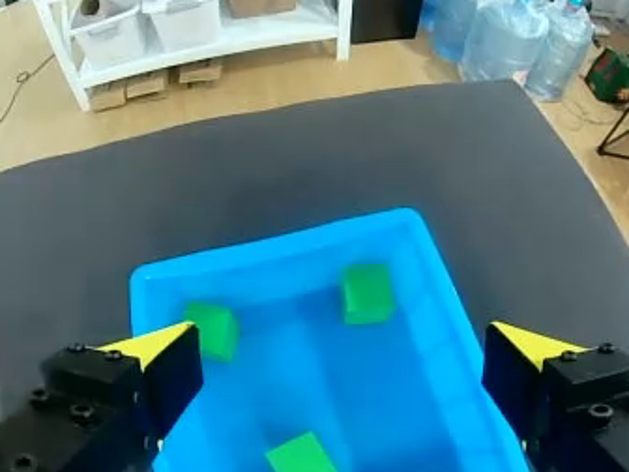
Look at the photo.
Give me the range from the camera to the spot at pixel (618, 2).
1617mm
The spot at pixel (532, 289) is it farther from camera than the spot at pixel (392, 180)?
no
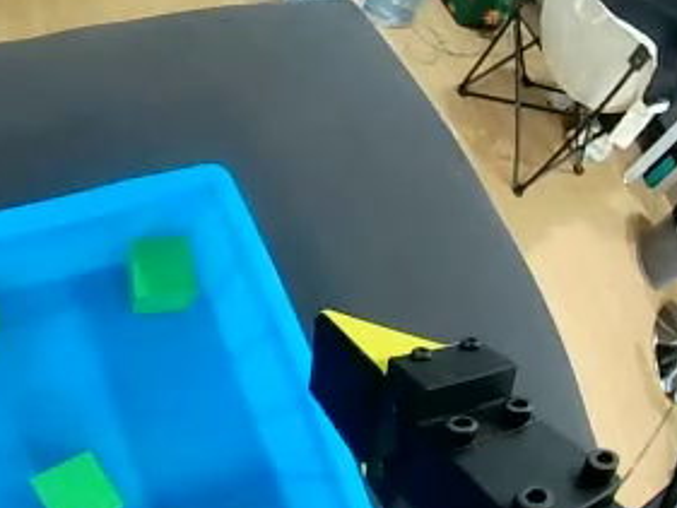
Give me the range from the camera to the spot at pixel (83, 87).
292mm
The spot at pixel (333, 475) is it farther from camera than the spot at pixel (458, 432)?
yes
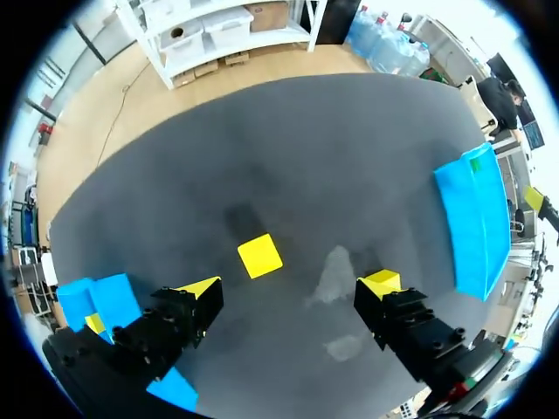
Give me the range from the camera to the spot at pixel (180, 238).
175mm
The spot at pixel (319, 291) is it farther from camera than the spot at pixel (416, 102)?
no
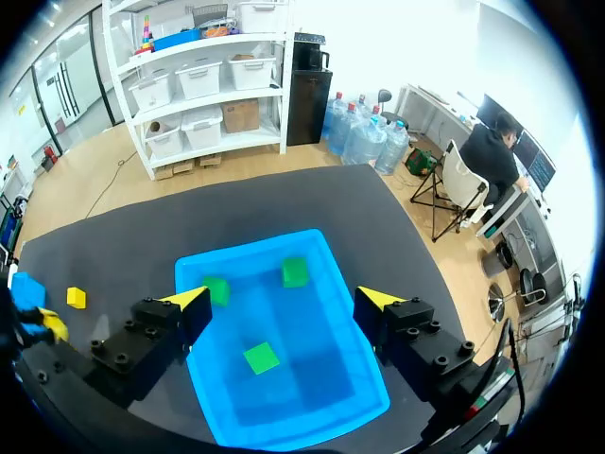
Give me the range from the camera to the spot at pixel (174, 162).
1299mm
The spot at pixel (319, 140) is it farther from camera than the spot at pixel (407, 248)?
yes
